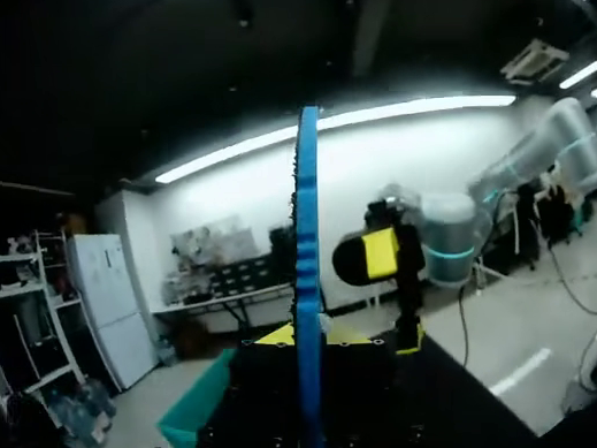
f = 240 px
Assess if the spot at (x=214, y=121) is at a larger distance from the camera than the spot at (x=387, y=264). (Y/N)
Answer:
Y
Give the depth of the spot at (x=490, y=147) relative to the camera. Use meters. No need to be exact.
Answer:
2.9 m
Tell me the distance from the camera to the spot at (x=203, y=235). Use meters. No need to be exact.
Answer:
3.3 m
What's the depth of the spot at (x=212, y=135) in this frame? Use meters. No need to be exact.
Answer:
3.0 m
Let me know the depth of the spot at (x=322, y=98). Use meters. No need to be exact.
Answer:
2.9 m
